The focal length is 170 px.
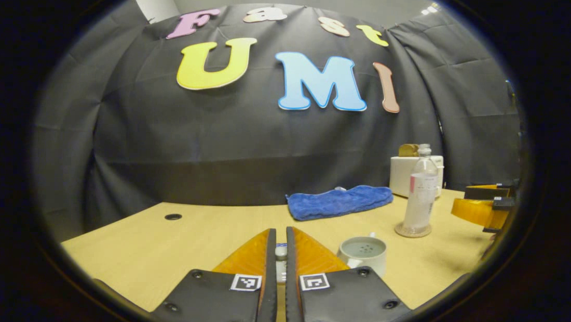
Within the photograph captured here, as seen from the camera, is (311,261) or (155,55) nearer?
(311,261)

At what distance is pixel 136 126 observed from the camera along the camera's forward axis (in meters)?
0.49

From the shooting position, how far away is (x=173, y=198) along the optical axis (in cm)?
56.6

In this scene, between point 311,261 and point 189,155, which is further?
point 189,155

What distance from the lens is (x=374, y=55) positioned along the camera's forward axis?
69.7cm

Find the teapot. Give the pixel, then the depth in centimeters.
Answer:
[362,254], 18.3 centimeters

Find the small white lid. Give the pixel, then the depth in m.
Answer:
(281, 252), 0.097 m

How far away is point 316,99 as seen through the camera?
0.63 meters

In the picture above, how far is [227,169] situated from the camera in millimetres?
590

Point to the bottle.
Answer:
(419,189)

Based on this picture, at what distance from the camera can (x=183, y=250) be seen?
246 mm

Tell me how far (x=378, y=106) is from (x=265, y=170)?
64.0cm

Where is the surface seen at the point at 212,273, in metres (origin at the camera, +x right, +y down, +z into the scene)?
(-0.036, 0.066, 0.061)

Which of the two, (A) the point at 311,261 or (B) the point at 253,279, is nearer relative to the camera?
(B) the point at 253,279

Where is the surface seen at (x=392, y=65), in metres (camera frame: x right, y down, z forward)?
(0.691, -0.675, 0.721)

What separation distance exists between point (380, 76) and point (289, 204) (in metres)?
0.87

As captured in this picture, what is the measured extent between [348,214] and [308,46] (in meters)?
0.85

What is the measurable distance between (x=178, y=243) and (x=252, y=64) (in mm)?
757

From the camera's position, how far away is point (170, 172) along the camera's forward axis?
546 millimetres

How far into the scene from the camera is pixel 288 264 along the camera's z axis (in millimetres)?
80
